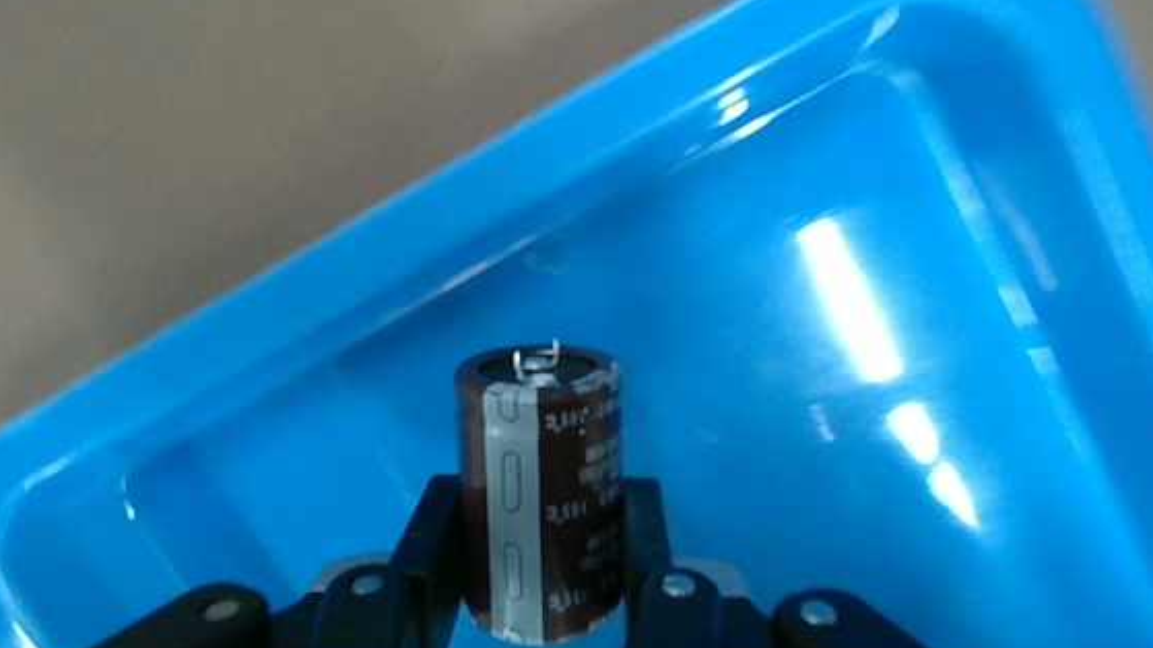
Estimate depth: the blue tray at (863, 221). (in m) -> 0.173 meters
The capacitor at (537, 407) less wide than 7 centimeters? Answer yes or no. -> Yes
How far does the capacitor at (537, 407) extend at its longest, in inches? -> 2.0 inches
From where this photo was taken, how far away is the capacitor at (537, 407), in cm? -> 13.1 centimeters
